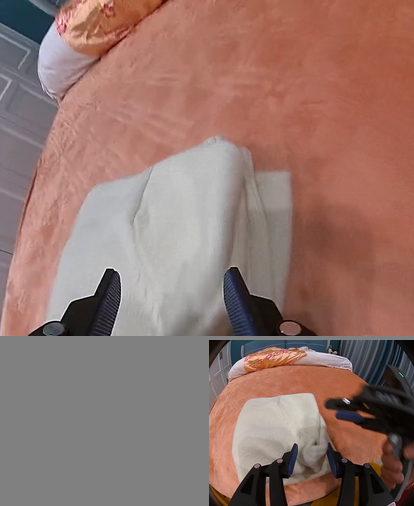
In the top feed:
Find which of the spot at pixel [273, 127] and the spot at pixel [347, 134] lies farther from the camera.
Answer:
the spot at pixel [273, 127]
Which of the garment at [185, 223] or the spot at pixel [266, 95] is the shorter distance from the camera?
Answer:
Closer: the garment at [185, 223]
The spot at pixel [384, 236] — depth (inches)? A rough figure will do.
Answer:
Roughly 6 inches from the viewpoint.
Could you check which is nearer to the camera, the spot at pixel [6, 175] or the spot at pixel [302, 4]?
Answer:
That's the spot at pixel [302, 4].
